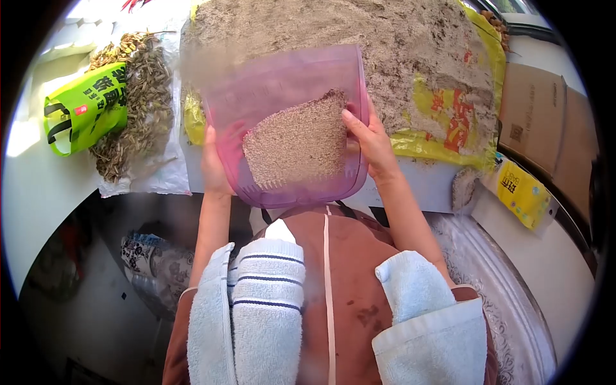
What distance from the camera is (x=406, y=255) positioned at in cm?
16.4

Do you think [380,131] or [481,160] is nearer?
[380,131]

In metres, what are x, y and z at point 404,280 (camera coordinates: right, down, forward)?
(0.087, 0.066, 0.145)

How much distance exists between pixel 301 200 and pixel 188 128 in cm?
32.3

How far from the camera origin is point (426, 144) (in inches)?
18.43

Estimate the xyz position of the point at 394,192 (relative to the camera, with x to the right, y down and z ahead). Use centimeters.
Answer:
(13.8, -1.7, 27.5)

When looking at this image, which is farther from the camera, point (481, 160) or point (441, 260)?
point (481, 160)

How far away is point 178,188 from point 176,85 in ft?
0.984

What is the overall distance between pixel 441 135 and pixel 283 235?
54.6 cm

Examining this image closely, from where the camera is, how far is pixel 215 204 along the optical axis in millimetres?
305

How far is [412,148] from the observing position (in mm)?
466

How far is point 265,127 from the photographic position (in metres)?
0.331

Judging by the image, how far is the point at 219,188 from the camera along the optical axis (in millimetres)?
294

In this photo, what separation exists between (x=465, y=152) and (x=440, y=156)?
133 mm

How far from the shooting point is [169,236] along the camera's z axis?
3.759 ft

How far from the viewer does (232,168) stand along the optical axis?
0.331 meters

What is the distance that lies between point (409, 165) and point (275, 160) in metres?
0.388

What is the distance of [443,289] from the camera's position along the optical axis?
0.416 ft

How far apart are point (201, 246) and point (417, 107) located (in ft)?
1.961

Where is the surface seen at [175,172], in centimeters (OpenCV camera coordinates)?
(-36.1, -8.8, 47.0)
